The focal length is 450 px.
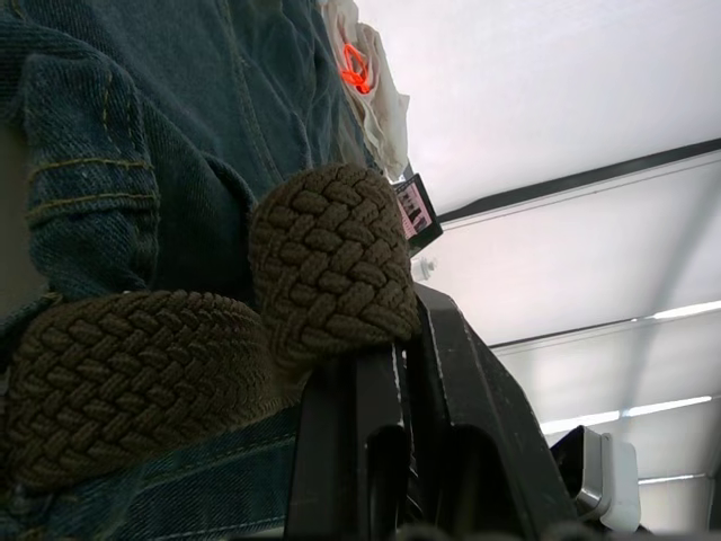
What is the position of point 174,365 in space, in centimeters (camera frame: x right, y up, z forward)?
(-3.8, -1.9, 9.1)

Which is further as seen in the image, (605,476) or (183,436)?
(605,476)

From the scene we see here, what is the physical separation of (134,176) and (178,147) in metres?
0.041

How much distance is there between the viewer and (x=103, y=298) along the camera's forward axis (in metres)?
0.088

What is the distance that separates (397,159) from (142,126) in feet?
2.325

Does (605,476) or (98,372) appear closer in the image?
(98,372)

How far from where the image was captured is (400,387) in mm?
63

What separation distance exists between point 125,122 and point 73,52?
0.020 metres

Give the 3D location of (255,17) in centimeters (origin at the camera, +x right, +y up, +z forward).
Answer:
(-6.8, 17.0, 28.9)

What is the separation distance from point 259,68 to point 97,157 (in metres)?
0.214

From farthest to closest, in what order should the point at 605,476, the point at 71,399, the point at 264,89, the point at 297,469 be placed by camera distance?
the point at 264,89, the point at 605,476, the point at 71,399, the point at 297,469

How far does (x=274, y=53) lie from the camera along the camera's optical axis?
1.003 ft

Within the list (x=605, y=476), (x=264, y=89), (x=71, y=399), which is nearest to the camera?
(x=71, y=399)

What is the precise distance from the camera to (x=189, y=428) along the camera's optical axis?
0.302 feet

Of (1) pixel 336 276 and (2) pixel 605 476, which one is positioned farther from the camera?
(2) pixel 605 476

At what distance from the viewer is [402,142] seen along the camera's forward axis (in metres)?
0.790

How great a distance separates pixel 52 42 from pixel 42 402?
0.267 feet

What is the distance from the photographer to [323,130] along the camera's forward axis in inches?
14.49

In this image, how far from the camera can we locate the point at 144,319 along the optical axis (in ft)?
0.287

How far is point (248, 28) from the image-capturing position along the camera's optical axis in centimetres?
27.6

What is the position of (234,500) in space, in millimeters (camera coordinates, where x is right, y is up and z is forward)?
(-43, -79, 155)

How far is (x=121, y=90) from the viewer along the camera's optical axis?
0.343ft

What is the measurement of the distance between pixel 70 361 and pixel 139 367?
0.038 feet
